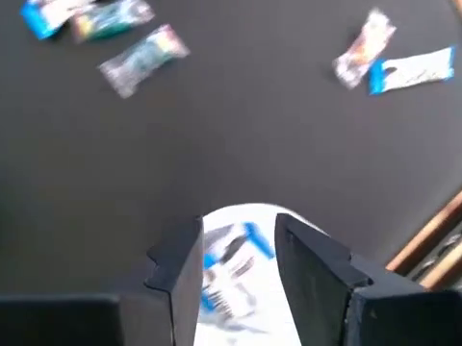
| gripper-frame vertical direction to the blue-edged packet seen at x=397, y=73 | Up. |
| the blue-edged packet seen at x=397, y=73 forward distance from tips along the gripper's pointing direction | 25 cm. |
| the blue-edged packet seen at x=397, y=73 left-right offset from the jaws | Right 19 cm. |
